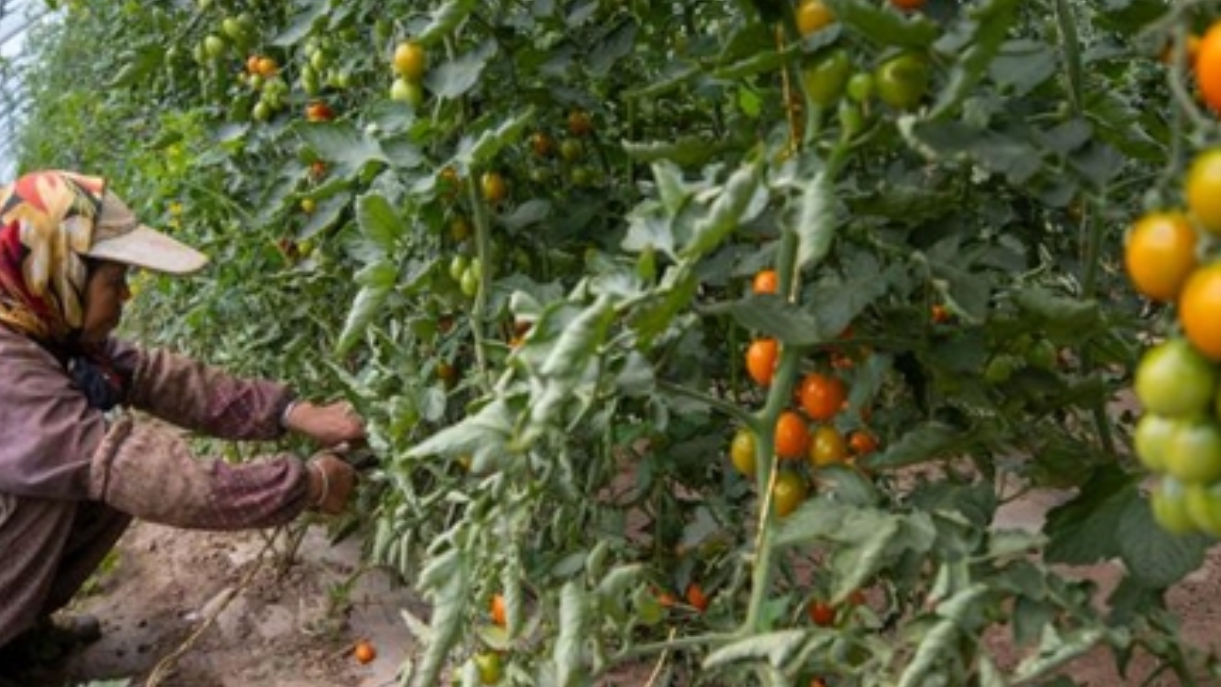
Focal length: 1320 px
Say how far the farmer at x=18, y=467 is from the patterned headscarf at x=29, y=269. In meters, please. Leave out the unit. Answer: 0.30
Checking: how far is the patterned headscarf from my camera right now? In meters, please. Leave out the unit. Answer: 1.97
